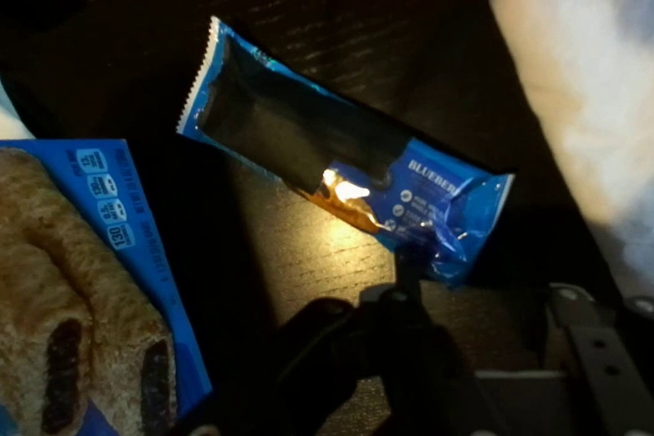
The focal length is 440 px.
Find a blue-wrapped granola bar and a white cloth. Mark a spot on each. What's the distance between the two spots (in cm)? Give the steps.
Blue-wrapped granola bar: pixel (346, 151), depth ≈ 16.3 cm
White cloth: pixel (643, 134), depth ≈ 14.3 cm
Offset across the image ≈ 9.7 cm
Depth offset = 16.3 - 14.3 = 2.0 cm
Distance = sqrt(offset across the image^2 + depth offset^2) = sqrt(9.7^2 + 2.0^2) = 9.9 cm
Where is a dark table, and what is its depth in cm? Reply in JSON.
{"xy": [309, 260], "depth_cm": 19.9}
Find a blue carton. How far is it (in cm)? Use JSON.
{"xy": [79, 285], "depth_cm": 17.0}
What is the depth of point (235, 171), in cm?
20.0
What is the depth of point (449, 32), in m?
0.164
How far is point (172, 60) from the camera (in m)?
0.197
